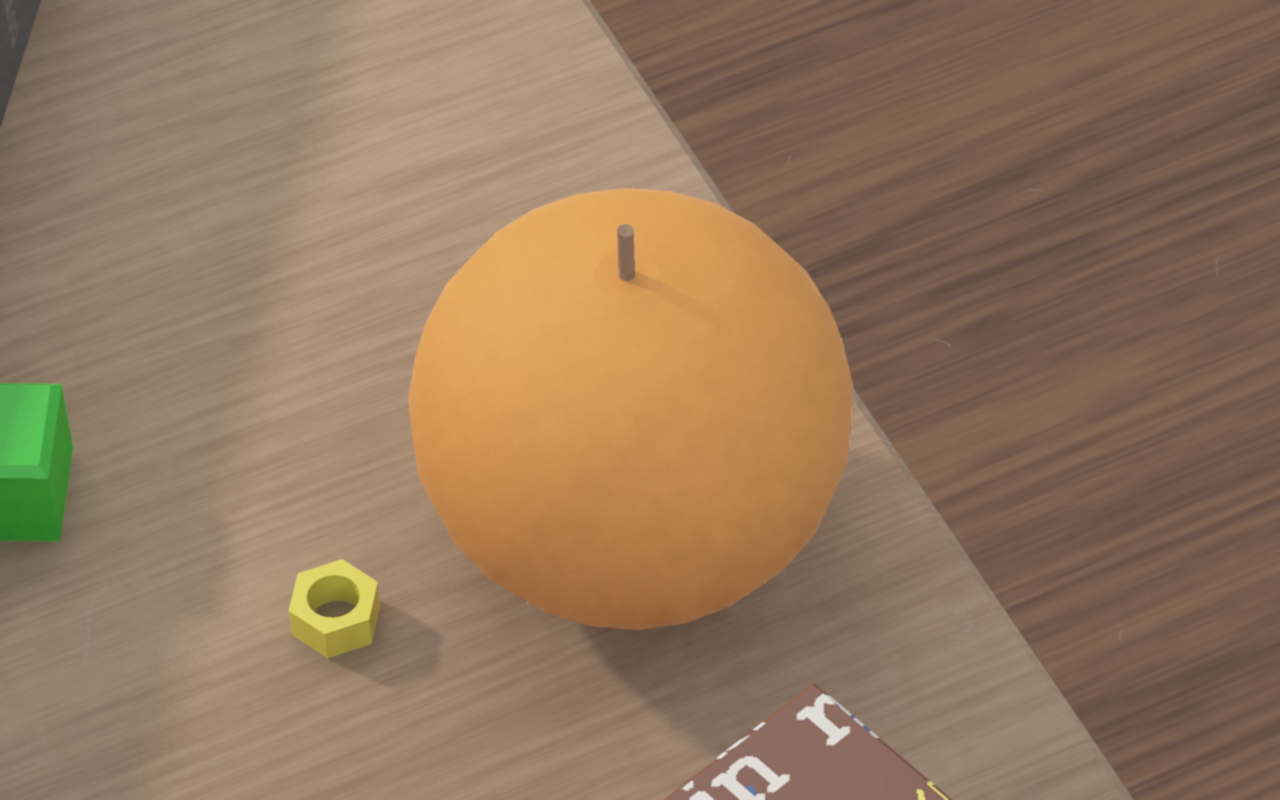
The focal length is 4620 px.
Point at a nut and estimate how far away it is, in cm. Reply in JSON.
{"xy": [330, 589], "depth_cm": 73.3}
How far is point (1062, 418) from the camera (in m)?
1.626
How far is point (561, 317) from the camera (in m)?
0.691
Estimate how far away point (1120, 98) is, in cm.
172.2
